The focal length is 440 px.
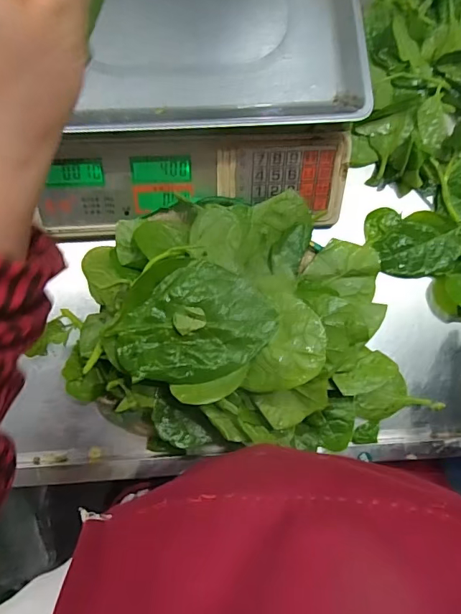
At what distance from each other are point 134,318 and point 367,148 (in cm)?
33.3

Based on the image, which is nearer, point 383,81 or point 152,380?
point 152,380

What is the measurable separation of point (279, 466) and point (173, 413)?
177 millimetres

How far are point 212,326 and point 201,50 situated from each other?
257mm

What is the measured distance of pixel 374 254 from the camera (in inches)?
18.55

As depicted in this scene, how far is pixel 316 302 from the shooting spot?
0.439 m

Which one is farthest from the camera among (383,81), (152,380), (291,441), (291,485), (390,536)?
(383,81)

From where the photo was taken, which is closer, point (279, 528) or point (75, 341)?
point (279, 528)

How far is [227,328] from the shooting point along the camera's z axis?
39.7 cm

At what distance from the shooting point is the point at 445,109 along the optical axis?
20.23 inches

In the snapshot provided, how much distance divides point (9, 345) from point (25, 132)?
101 millimetres

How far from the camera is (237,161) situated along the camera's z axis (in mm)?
432

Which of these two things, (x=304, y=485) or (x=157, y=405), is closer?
(x=304, y=485)

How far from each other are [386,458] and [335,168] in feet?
0.998

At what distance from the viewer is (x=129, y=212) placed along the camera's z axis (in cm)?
45.4

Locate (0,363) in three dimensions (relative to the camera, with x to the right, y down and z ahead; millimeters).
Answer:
(-113, 28, 216)

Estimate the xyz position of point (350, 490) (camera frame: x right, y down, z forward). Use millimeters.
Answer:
(64, 98, 234)

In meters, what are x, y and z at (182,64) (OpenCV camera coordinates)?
(-0.044, -0.223, 0.405)

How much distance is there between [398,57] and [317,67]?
149mm

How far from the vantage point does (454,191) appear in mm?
517

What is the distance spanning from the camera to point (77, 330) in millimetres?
445

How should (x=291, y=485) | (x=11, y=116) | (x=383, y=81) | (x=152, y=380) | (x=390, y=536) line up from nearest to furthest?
(x=11, y=116) → (x=390, y=536) → (x=291, y=485) → (x=152, y=380) → (x=383, y=81)

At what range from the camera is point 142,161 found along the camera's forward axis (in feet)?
1.381
